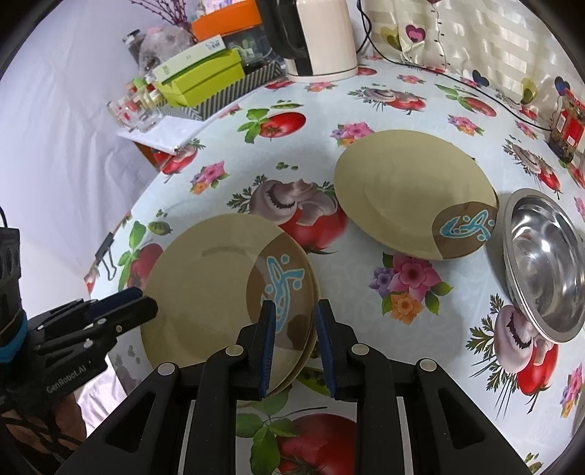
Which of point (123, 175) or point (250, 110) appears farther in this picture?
point (123, 175)

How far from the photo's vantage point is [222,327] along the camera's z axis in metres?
0.143

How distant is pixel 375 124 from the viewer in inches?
8.99

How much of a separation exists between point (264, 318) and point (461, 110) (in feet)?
1.260

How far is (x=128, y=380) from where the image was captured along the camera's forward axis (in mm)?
152

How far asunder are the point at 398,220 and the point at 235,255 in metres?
0.124

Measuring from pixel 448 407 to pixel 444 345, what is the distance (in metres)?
0.089

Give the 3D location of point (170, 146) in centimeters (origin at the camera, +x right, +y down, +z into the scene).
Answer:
(-22.5, -19.0, 34.2)

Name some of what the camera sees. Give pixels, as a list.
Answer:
- steel bowl (548, 255)

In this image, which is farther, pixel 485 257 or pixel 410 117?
pixel 410 117

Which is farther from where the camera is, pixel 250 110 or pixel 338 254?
pixel 250 110

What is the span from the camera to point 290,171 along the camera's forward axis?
0.720 feet

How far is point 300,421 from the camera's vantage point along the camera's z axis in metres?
0.115

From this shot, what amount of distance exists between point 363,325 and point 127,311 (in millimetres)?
163

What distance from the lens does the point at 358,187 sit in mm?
173

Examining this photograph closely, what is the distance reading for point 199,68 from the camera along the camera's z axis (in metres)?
0.299

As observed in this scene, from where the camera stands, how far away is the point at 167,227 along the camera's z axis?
23.1 cm

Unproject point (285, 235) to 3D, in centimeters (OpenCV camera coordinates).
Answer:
(-0.5, -0.9, 15.5)
